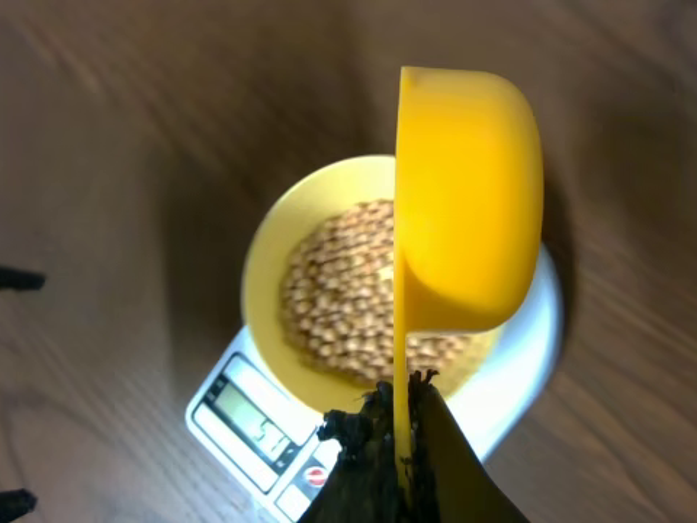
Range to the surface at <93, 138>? Roughly 36.5 cm.
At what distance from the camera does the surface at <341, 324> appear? About 23.8 cm.
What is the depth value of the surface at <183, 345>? Maybe 32.4 cm.
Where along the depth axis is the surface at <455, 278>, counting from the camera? Maybe 9.5 cm.
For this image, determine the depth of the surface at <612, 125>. 26.4 cm or so.
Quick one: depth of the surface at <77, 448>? It's roughly 33.7 cm from the lens.
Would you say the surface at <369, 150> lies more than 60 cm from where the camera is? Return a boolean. False
